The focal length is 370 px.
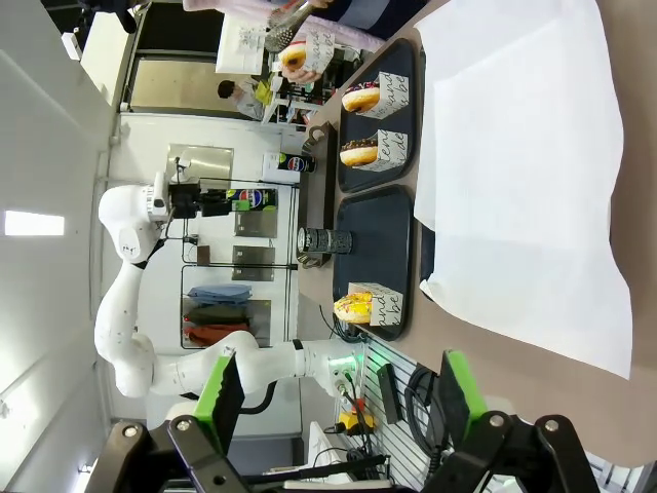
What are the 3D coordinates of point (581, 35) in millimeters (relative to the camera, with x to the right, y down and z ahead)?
(246, -213, 256)

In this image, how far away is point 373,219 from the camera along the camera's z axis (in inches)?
28.14

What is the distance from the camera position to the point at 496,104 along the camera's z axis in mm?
385

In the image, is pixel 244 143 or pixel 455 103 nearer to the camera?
pixel 455 103

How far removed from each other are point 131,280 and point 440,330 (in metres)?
0.70

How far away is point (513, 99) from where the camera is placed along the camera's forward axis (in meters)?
0.36

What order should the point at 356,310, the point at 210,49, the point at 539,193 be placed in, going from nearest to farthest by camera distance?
the point at 539,193, the point at 356,310, the point at 210,49

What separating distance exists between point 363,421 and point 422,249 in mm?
667

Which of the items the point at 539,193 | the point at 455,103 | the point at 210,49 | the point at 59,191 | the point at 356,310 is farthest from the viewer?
the point at 210,49

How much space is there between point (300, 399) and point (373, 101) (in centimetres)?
439.7

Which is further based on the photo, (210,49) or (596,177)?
(210,49)

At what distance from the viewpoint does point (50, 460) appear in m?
2.39

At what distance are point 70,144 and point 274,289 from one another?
297.6 centimetres

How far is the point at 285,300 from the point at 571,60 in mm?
4525

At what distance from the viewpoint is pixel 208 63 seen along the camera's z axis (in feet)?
14.35

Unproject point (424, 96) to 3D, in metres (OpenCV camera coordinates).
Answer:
(0.151, -0.250, 0.542)

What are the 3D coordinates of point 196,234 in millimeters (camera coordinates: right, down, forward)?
(-1616, -233, 4337)

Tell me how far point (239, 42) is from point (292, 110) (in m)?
1.04

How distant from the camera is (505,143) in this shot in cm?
37.6

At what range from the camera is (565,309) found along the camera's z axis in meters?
0.29

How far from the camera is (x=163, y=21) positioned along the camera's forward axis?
4.10 m

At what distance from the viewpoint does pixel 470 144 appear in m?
0.43

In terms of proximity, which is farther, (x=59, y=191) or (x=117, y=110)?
(x=117, y=110)
